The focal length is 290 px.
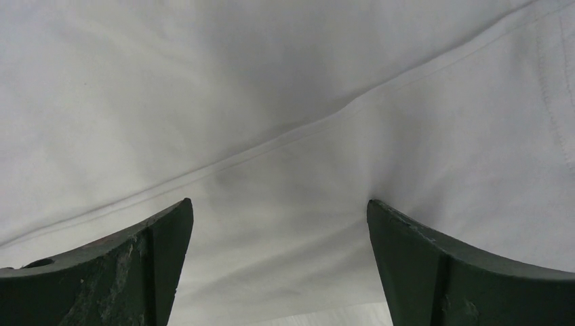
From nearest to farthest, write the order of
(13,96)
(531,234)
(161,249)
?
(161,249) → (531,234) → (13,96)

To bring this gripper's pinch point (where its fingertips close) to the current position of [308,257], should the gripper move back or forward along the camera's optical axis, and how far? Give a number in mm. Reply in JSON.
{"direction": "forward", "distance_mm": 21}

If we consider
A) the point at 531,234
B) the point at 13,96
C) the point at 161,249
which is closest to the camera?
the point at 161,249

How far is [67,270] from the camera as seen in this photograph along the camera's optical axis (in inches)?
2.56

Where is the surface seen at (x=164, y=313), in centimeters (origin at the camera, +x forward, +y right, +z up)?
(11.3, -4.8, -5.8)

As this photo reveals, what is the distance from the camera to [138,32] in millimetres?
147

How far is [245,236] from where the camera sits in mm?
175

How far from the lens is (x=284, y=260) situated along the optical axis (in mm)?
175

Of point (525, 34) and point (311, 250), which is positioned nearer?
point (525, 34)

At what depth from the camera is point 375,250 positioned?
13.6 cm

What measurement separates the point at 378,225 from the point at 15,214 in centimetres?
25.7

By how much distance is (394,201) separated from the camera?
0.147 meters

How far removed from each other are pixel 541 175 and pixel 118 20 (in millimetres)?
214

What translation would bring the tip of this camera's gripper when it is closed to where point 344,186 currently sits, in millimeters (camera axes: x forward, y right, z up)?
(1, 33, 10)

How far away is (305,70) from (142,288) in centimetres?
10.9

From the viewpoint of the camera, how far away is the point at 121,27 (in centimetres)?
14.8

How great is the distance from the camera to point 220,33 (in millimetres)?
138

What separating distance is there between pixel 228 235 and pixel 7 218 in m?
0.180

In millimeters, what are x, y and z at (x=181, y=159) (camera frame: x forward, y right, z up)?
(167, -61, 3)

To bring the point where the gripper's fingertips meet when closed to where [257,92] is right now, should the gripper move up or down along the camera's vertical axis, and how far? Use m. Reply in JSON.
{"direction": "up", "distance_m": 0.056}

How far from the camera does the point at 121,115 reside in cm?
16.6

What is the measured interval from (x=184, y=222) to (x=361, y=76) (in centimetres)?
10.4

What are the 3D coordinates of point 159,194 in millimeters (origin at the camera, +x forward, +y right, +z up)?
(179, -78, -18)

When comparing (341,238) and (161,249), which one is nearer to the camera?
(161,249)

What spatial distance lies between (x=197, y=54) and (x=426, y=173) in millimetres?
125

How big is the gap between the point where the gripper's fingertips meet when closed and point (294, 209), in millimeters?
15

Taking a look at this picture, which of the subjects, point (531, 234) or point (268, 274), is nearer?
point (531, 234)
